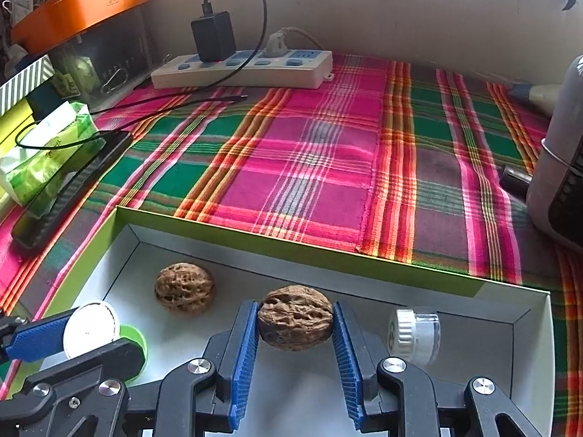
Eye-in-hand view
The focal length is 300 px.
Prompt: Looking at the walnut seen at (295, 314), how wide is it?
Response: Approx. 1.1 inches.

